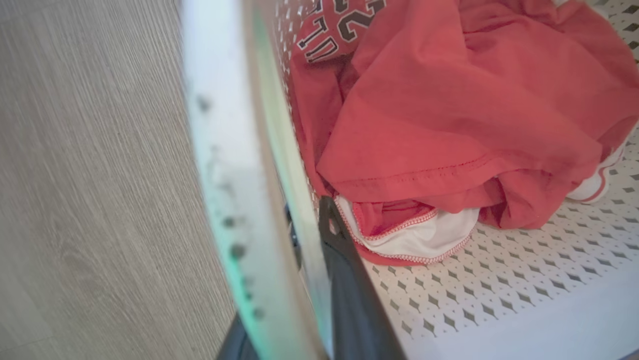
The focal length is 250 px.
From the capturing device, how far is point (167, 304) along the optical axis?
0.27m

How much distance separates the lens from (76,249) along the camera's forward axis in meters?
0.24

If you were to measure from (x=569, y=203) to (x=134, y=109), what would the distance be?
390mm

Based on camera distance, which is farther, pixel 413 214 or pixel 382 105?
pixel 413 214

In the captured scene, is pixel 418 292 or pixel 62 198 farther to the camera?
pixel 62 198

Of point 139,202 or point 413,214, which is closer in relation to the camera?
point 413,214

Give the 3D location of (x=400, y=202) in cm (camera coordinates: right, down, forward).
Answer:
(5.3, 2.0, 15.8)

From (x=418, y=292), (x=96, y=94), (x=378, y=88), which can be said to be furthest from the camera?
(x=96, y=94)

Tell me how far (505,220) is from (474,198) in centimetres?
3.6

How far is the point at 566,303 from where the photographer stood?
126 millimetres

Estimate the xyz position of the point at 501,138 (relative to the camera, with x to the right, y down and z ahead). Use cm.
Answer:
(9.8, -1.8, 12.8)

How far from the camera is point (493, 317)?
12.8cm

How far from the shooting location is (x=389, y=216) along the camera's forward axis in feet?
0.52

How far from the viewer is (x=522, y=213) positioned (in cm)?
15.9

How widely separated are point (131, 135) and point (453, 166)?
28.0cm

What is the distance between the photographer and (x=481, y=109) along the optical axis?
11.7 cm

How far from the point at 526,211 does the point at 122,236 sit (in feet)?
1.17

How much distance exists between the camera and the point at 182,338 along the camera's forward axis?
274mm

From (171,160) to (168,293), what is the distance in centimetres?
14.8

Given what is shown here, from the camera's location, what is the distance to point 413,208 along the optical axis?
0.16m

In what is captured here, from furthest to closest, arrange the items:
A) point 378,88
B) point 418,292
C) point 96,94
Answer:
point 96,94, point 418,292, point 378,88

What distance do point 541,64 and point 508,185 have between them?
0.07m

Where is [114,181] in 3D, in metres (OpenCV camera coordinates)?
(-0.205, 0.009, 0.239)
